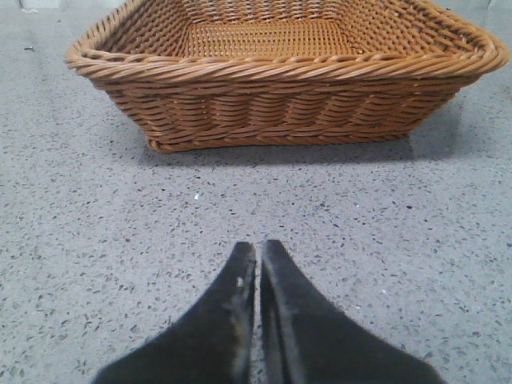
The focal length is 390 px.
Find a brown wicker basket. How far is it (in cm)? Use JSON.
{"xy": [280, 96], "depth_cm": 21.5}
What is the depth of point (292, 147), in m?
0.259
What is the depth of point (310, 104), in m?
0.225
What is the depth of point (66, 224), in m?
0.200
